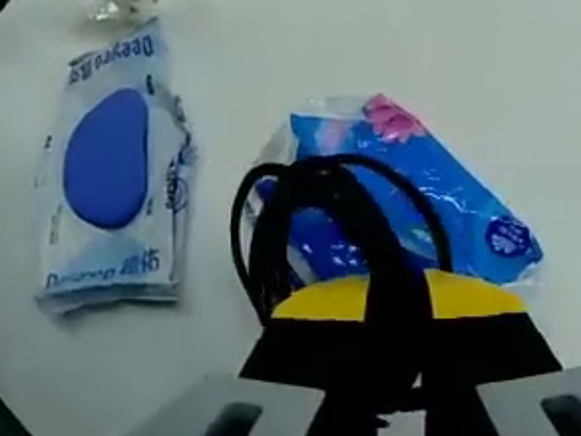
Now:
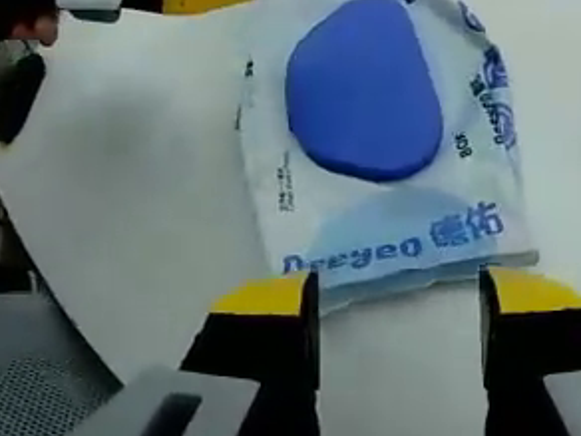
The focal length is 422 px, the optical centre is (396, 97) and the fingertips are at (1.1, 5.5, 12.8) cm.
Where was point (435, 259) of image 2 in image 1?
[115, 282]
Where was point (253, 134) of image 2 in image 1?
[43, 190]
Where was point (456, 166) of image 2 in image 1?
[144, 222]
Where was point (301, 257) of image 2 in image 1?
[57, 275]
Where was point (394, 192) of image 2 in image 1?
[110, 236]
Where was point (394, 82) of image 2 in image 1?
[123, 158]
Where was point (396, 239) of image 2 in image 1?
[104, 268]
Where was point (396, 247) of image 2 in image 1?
[102, 273]
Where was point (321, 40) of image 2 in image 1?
[90, 124]
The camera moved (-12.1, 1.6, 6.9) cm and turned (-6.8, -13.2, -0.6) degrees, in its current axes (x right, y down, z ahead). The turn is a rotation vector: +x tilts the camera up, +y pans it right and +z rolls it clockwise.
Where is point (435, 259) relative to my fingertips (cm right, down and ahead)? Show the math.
In image 1: (115, 282)
Lens distortion: too large to triangulate
Depth by eye ≈ 14.6 cm
Right of the camera ≈ 1.5 cm
Down from the camera ≈ 5.9 cm
Offset = (right, down, depth) - fingertips = (1.5, 5.9, 14.6) - (1.1, 5.5, 12.8) = (0.4, 0.4, 1.8) cm
Between the fingers? no
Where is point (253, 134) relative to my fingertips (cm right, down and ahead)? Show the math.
In image 1: (43, 190)
Lens distortion: too large to triangulate
Depth by eye ≈ 20.4 cm
Right of the camera ≈ -7.2 cm
Down from the camera ≈ 1.9 cm
Offset = (right, down, depth) - fingertips = (-7.2, 1.9, 20.4) - (1.1, 5.5, 12.8) = (-8.3, -3.6, 7.6) cm
Between the fingers? no
